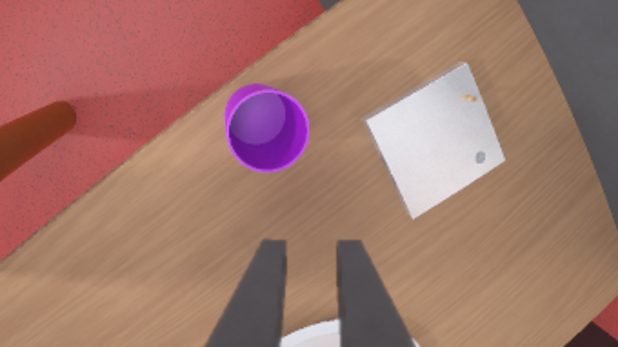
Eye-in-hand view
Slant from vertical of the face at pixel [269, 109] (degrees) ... 90
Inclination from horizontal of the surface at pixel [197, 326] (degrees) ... 0
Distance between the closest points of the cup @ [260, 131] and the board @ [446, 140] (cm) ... 7.7
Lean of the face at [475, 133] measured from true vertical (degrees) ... 90
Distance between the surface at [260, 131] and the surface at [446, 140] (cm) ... 19.6
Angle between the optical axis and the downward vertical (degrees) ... 19
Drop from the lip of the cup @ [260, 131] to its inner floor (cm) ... 9.2
